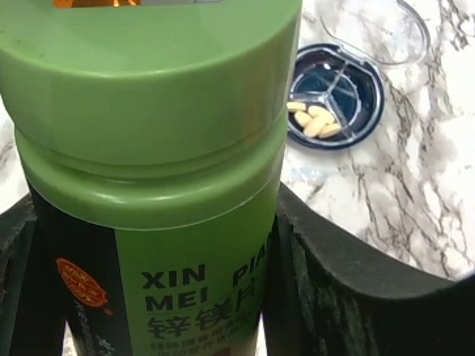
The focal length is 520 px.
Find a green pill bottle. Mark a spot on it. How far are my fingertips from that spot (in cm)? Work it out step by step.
Where the fingertips would meet: at (165, 183), depth ≈ 14.9 cm
Green pill bottle: at (140, 37), depth ≈ 6.5 cm
Forward = object depth − fingertip depth = 6.5 − 14.9 = -8.4 cm
Right of the fingertips ≈ 0.0 cm
Down from the fingertips ≈ -3.0 cm
Straight-line distance = √(forward² + right² + down²) = √((-8.4)² + 0.0² + (-3.0)²) = 8.9 cm
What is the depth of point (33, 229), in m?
0.10
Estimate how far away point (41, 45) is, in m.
0.07
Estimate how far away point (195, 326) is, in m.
0.10
